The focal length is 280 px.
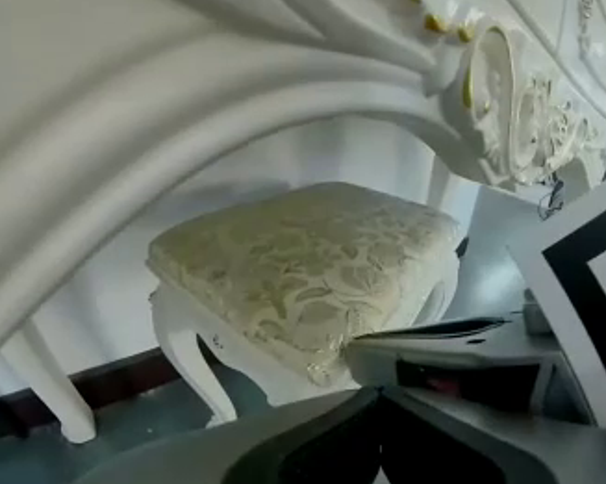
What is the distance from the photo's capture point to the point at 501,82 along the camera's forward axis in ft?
0.266

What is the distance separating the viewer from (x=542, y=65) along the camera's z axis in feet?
0.319

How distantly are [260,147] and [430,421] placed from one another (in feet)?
1.599

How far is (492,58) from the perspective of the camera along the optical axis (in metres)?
0.072

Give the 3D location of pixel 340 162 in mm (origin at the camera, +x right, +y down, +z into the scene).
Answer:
(75, -170, 582)

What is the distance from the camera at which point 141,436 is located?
1.552 feet

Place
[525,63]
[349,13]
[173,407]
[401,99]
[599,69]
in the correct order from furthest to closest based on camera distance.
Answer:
[173,407], [599,69], [525,63], [401,99], [349,13]

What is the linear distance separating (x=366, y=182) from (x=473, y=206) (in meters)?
0.671

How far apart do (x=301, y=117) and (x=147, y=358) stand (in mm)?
639

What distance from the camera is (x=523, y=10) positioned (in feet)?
0.248

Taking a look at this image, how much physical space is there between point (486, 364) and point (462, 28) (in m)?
0.113

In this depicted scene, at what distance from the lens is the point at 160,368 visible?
1.859 feet

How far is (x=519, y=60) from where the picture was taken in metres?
0.084

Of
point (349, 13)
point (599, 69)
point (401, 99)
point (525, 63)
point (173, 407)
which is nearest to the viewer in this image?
point (349, 13)

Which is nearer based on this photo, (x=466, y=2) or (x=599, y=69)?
(x=466, y=2)

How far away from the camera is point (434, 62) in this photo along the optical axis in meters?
0.060

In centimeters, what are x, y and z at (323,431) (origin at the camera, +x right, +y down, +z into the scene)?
(0.3, 4.4, 5.8)

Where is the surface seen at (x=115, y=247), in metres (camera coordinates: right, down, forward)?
(-0.299, 0.007, 0.427)

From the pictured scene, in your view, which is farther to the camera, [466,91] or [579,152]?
[579,152]

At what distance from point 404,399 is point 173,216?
1.534ft

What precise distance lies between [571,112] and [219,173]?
1.537ft

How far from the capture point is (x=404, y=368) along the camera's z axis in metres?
0.116

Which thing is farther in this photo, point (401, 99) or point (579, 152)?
point (579, 152)
